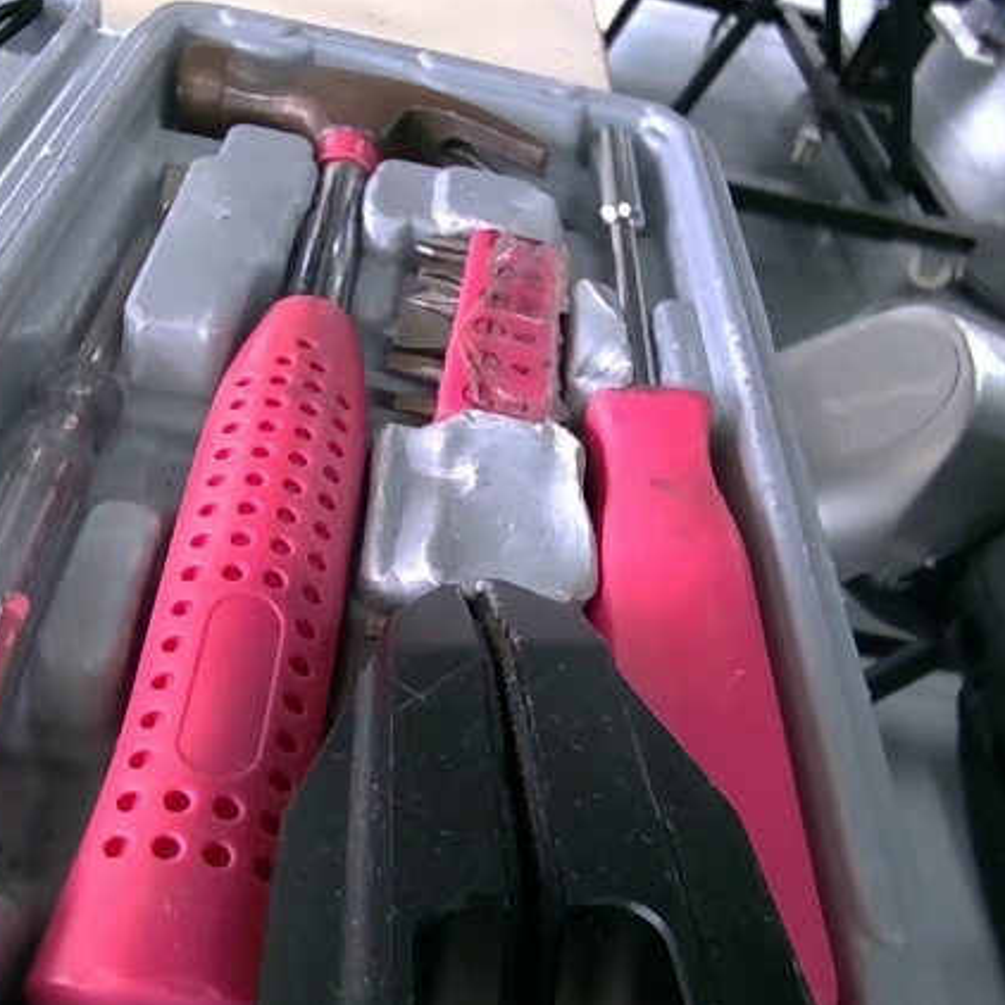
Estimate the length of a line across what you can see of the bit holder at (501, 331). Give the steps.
Physical size ≈ 1.7 cm
Endpoints: (454, 323), (559, 341)
Size in pixels = √((559 − 454)² + (341 − 323)²) = 107 px
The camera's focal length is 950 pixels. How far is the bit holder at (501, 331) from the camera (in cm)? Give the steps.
Depth = focal length × physical size / size in pixels = 950 × 1.7 / 107 = 15.1 cm
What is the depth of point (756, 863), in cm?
6.1
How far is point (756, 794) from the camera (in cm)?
9.9
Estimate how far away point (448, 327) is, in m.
0.15
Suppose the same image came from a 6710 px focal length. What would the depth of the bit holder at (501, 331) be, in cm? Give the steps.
Depth = focal length × physical size / size in pixels = 6710 × 1.7 / 107 = 106.6 cm
